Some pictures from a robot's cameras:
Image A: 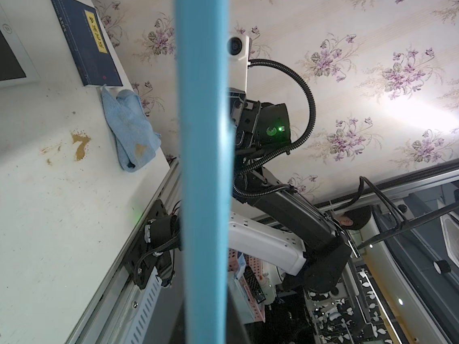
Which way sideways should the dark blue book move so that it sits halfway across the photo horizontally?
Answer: Right.
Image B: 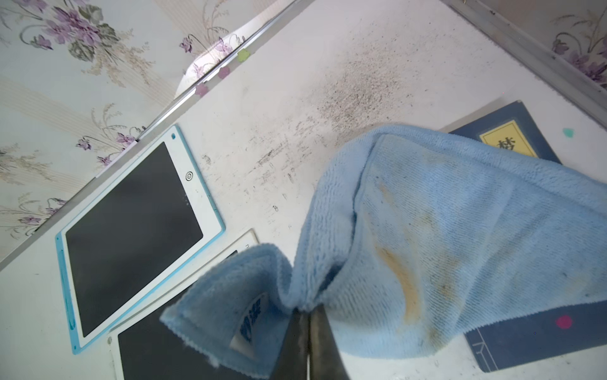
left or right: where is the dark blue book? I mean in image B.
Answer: Right.
